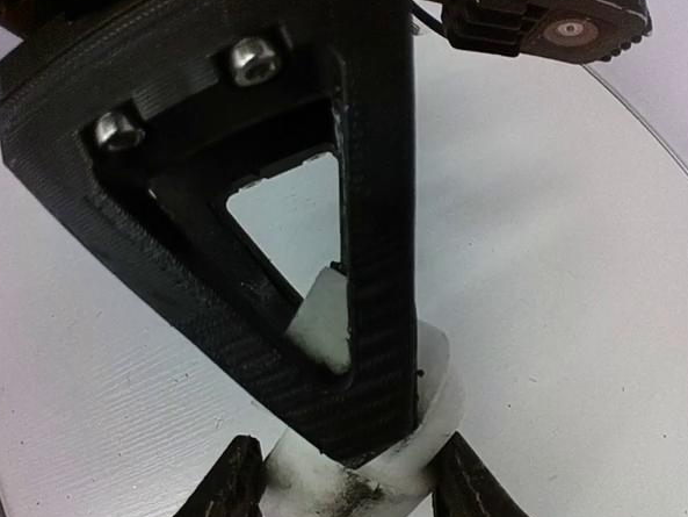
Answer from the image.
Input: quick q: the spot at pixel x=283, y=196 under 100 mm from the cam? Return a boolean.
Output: False
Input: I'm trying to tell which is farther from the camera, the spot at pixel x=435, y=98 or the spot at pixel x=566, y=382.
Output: The spot at pixel x=435, y=98
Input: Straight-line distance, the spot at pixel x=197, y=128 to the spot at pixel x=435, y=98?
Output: Approximately 340 mm
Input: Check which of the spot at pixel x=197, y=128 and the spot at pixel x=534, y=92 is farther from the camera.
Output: The spot at pixel x=534, y=92
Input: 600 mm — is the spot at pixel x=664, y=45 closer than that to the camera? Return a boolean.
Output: True
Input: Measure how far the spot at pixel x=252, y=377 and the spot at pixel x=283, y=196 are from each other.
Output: Approximately 241 mm
